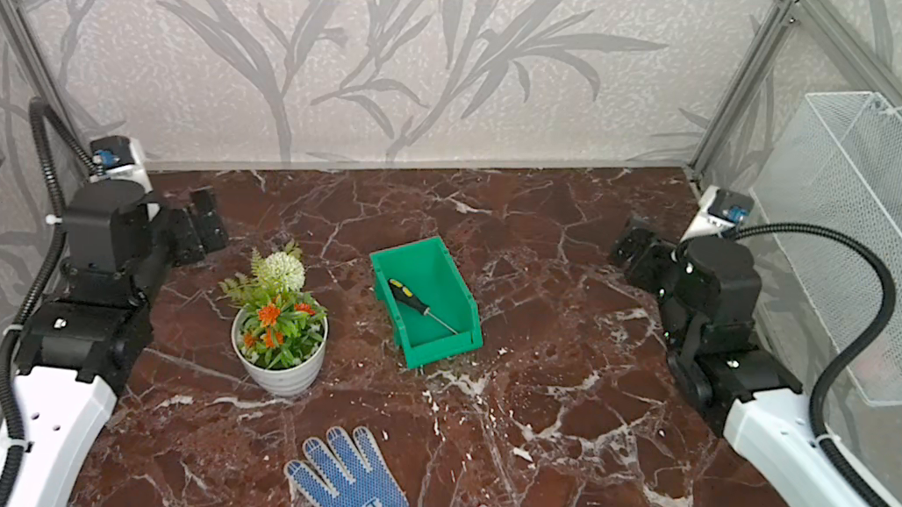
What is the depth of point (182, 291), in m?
1.06
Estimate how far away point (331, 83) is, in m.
1.14
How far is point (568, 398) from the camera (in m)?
0.94
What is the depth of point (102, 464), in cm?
88.0
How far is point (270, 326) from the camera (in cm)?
80.1
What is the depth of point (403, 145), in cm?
124.9
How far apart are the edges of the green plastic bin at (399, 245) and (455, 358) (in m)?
0.20
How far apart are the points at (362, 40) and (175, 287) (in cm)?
51.5
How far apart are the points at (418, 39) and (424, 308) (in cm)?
44.4
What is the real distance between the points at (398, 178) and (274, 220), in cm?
25.0
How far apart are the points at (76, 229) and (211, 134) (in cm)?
73.5
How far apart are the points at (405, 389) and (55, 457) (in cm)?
57.8
